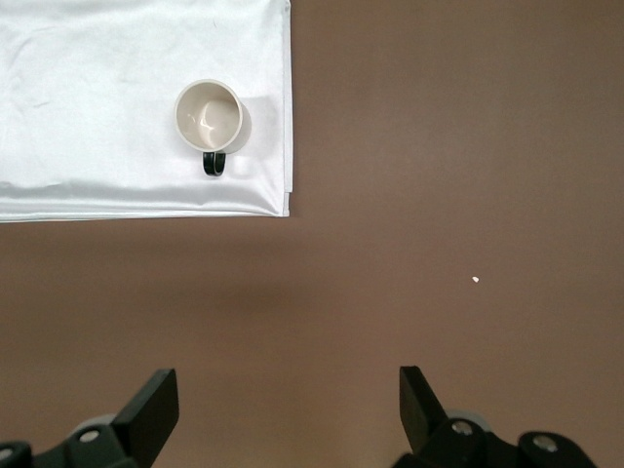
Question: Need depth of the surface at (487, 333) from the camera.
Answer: 61.2 cm.

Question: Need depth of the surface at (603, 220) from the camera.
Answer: 58.4 cm.

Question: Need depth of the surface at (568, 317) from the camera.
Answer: 60.3 cm.

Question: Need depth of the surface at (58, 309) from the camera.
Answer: 63.5 cm.

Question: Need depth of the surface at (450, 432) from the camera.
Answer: 10.3 cm.

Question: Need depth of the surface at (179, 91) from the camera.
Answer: 58.5 cm.

